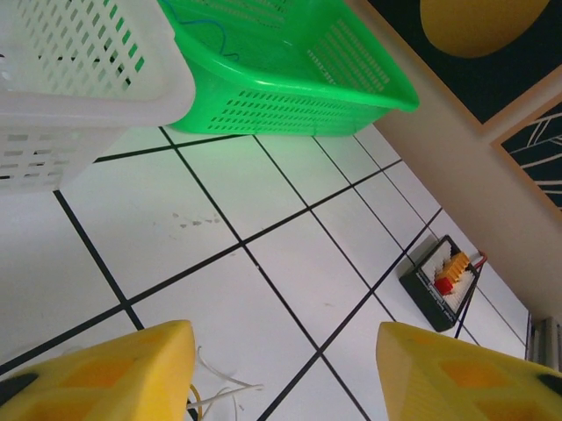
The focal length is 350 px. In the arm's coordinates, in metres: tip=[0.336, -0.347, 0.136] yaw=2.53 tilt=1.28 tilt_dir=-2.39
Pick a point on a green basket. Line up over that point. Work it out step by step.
Green basket: at (290, 82)
Spot straight below the gripper: below the image
Gap right in the image ≈ 0.020 m
Gap up in the image ≈ 0.202 m
Image right, in the arm's axes = (cos(yaw), sin(yaw)) = (cos(2.53), sin(2.53)) = (-0.819, 0.574)
Image up, in the arm's axes = (-sin(yaw), cos(yaw)) = (-0.574, -0.819)
Move = gap right · image right + gap up · image up = 0.020 · (-0.819, 0.574) + 0.202 · (-0.574, -0.819) = (-0.132, -0.154) m
Target = tip + move = (0.336, -0.347) + (-0.132, -0.154) = (0.204, -0.501) m
Length of the move = √((-0.132)² + (-0.154)²) = 0.203 m
Lined up before the move (within 0.02 m)? 0.203 ≥ 0.02, so no
